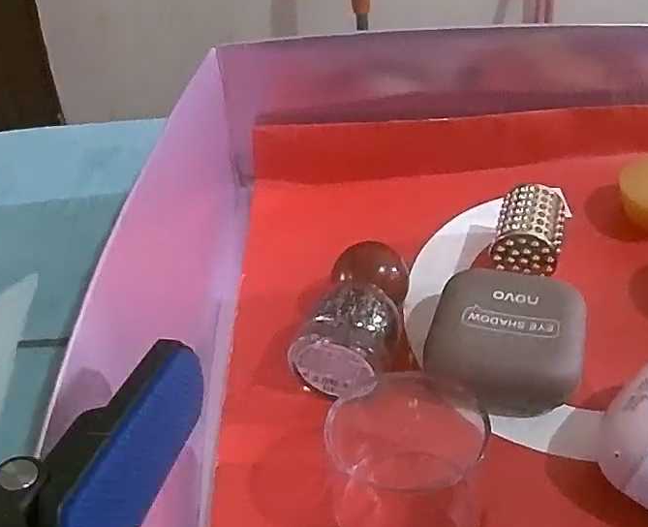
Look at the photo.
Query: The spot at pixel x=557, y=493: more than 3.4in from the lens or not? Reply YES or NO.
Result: YES
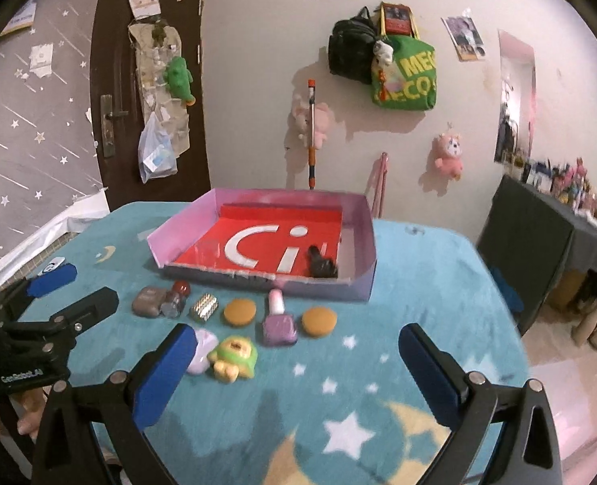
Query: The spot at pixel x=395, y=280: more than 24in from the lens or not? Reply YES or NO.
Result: NO
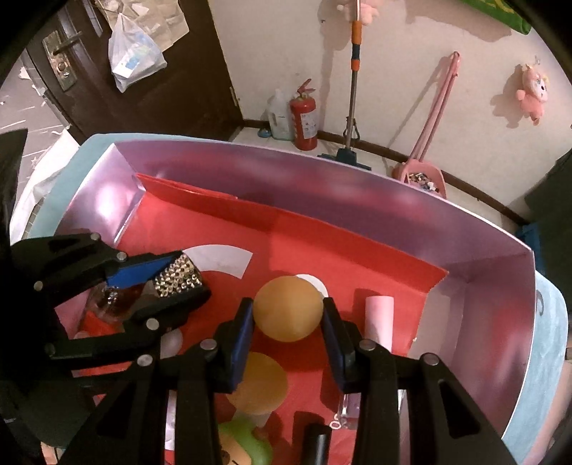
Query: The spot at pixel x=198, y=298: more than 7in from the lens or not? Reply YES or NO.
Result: NO
